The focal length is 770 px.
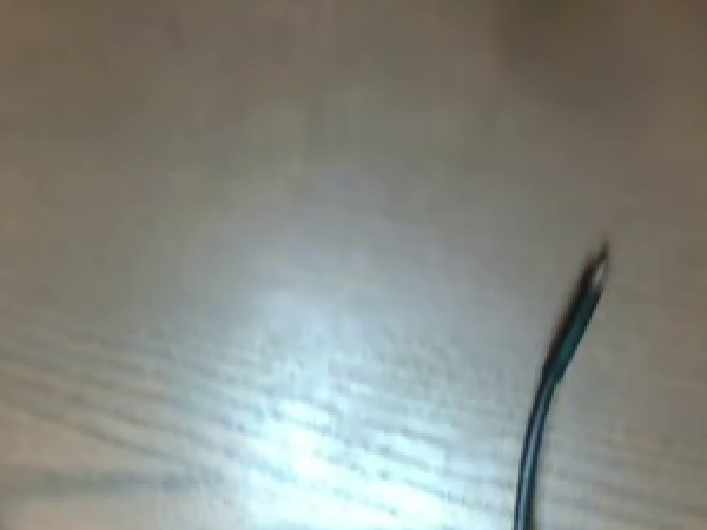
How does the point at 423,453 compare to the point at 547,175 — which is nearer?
the point at 547,175

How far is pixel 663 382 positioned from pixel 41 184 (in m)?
0.203

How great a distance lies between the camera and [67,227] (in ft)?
0.823

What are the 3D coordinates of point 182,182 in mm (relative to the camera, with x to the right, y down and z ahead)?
(-52, -25, 239)

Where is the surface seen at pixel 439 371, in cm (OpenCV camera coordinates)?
(2.7, 3.3, 23.4)

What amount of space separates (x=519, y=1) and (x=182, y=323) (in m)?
0.141

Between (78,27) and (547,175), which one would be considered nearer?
(547,175)

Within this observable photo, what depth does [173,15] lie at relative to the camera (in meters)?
0.228

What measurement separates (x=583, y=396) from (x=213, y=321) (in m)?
0.118

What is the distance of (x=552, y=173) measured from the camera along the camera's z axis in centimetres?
21.4

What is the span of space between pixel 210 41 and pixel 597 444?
0.166 metres

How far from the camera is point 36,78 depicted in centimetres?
24.2

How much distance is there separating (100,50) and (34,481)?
0.507 ft

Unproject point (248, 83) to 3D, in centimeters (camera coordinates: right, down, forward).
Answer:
(-3.0, -5.3, 22.8)

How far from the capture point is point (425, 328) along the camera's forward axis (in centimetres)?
23.2

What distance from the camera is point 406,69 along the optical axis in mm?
217

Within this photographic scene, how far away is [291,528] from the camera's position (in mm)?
257

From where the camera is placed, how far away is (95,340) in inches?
10.15

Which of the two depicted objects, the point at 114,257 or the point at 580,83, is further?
the point at 114,257

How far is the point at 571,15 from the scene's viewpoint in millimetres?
205

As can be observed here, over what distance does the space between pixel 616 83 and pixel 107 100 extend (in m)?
0.150
